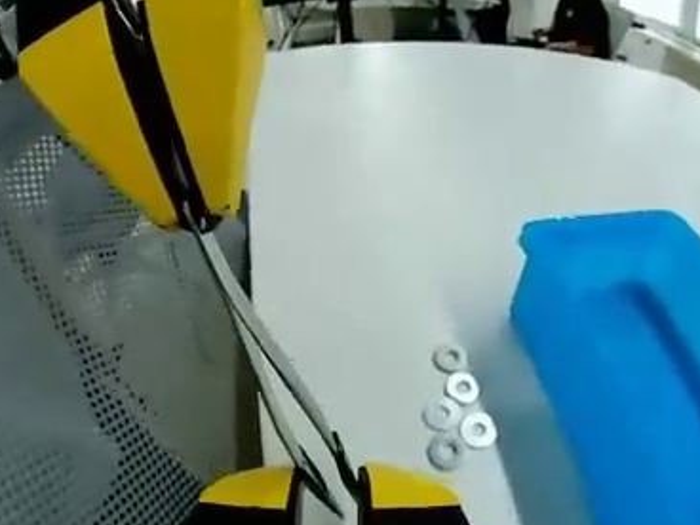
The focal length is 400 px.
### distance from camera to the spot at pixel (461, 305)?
Estimated at 203 mm.

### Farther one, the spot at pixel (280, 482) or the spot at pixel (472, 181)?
The spot at pixel (472, 181) is deeper.

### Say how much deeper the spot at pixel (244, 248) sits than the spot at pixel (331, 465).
It's 108 mm farther away.

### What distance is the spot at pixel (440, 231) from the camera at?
I'd estimate 249 mm.

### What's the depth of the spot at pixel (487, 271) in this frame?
221 mm.

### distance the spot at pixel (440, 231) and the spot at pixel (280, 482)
I get 194 mm.

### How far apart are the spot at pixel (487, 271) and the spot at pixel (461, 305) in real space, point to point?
Straight line: 32 mm.

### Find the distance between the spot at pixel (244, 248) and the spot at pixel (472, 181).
Roughly 175 mm in a straight line.

